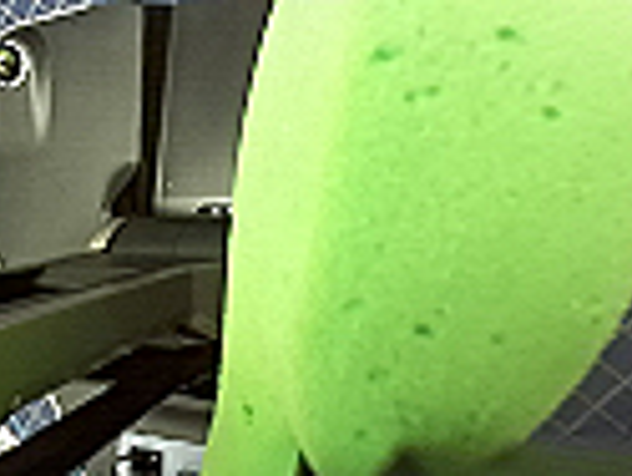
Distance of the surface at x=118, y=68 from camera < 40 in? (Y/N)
Y
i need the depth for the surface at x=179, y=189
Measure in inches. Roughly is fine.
In camera coordinates, the surface at x=179, y=189 has a depth of 19 in.
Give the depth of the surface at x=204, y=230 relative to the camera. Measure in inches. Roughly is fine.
The estimated depth of the surface at x=204, y=230 from the camera is 14 in.
